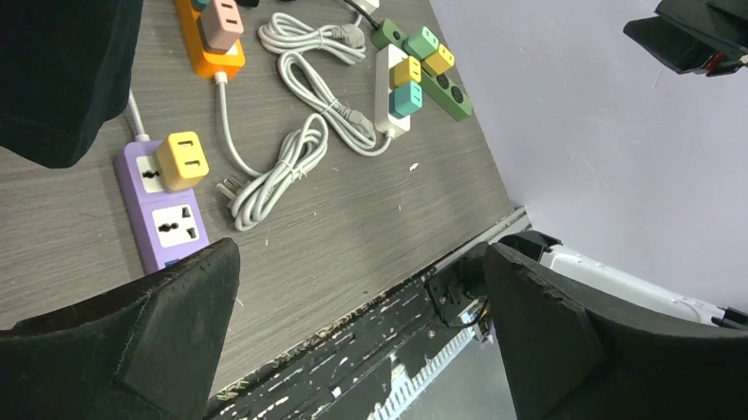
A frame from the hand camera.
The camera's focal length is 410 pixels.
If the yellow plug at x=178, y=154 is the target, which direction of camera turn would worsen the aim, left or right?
right
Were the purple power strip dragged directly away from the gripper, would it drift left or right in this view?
left
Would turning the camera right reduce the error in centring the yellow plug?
no
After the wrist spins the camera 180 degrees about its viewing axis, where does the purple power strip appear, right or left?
right
